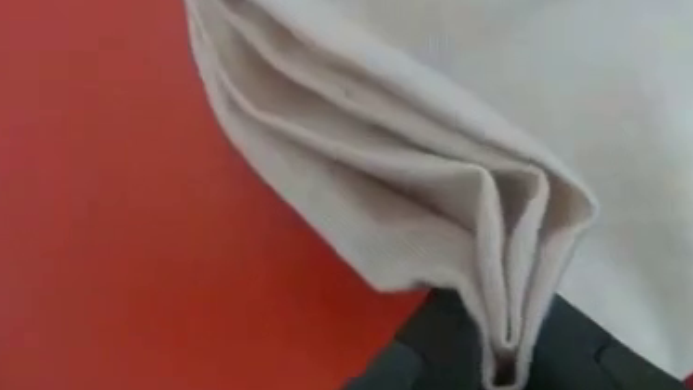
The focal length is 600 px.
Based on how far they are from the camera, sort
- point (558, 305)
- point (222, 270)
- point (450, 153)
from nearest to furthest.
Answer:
1. point (558, 305)
2. point (450, 153)
3. point (222, 270)

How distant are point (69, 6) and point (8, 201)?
0.040m

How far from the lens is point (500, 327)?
0.086 m

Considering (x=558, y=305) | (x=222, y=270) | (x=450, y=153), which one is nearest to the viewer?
(x=558, y=305)

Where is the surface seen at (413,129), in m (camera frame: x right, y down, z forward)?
(0.012, -0.012, 0.110)

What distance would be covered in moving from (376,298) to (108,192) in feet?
0.190

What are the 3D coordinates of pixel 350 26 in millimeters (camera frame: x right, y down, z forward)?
(1, -33, 119)

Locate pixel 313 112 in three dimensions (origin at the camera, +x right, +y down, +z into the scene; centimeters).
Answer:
(-0.6, -1.6, 11.8)

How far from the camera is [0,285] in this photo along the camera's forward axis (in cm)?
12.5

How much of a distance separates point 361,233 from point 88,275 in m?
0.056

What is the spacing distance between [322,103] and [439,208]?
0.102 feet

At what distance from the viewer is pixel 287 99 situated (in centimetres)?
12.0

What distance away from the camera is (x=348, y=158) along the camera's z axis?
0.372 feet

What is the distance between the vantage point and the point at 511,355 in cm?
8.1

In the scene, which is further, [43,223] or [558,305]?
[43,223]

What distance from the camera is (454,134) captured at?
0.357ft

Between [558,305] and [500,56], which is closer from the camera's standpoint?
[558,305]

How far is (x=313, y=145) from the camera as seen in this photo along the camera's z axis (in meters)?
0.116

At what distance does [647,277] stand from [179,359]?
102 millimetres

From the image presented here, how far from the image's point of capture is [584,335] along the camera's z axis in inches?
2.91

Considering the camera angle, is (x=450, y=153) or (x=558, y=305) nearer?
(x=558, y=305)

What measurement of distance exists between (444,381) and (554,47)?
9.0 cm

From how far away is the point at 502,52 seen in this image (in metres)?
0.128
